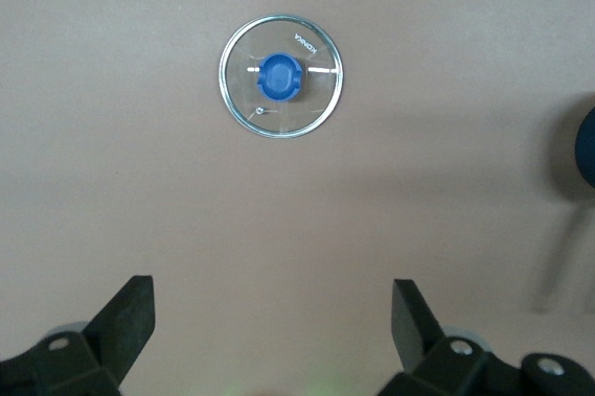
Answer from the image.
Estimate how much forward motion is left before the fingertips come level with the blue knob. [cm]

Still 36.2 cm.

on the wrist cam picture how far up or down is the blue knob from where the fingers aim
[cm]

Estimate: 12.9 cm up.

